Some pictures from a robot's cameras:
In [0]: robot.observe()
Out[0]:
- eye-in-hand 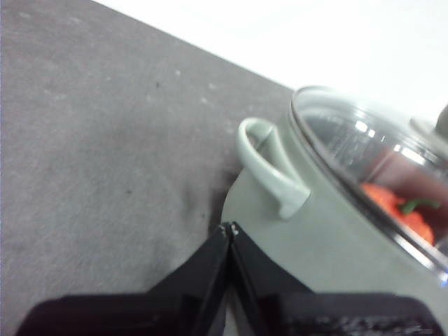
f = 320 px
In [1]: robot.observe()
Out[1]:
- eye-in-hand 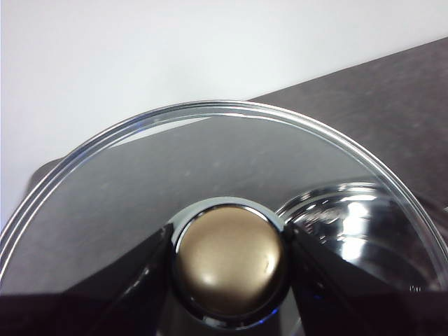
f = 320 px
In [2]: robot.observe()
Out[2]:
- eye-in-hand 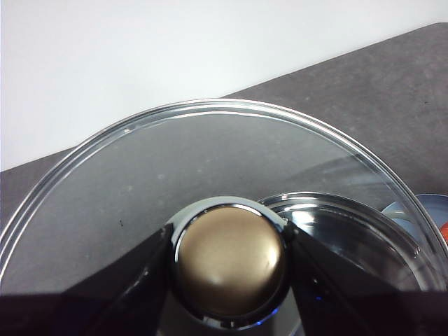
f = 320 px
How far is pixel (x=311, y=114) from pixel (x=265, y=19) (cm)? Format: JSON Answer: {"result_cm": 23.4}
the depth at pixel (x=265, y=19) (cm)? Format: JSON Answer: {"result_cm": 70.6}
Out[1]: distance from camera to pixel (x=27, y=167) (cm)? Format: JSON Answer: {"result_cm": 78.6}
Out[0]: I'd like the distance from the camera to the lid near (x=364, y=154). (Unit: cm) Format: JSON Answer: {"result_cm": 33.2}
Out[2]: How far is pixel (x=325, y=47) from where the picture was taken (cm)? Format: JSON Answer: {"result_cm": 80.7}
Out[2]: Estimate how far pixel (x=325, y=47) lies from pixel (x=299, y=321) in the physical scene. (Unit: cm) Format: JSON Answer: {"result_cm": 79.4}
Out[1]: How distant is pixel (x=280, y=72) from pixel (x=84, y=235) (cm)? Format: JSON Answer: {"result_cm": 55.9}
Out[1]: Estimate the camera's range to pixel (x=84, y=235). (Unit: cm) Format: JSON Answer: {"result_cm": 56.4}
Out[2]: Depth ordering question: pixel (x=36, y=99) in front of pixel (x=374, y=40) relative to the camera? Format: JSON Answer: {"result": true}
